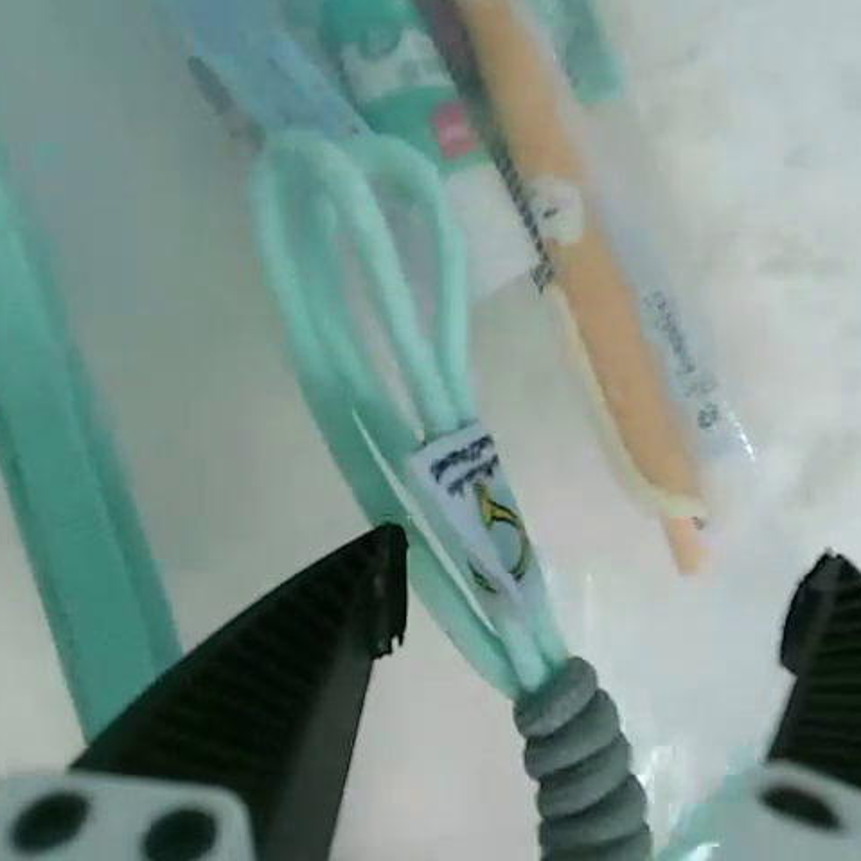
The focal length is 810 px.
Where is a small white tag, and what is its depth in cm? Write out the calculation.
Position in the image: (457, 470)
Edges: (442, 438), (528, 593)
Apparent span = sqrt((528 - 442)**2 + (593 - 438)**2) = 177 px
Physical span ~ 2.8 cm
Distance from the camera = focal length * physical span / apparent span = 810 * 2.8 / 177 = 12.8 cm
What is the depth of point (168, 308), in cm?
21.4
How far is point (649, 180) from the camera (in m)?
0.21
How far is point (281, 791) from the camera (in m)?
0.08
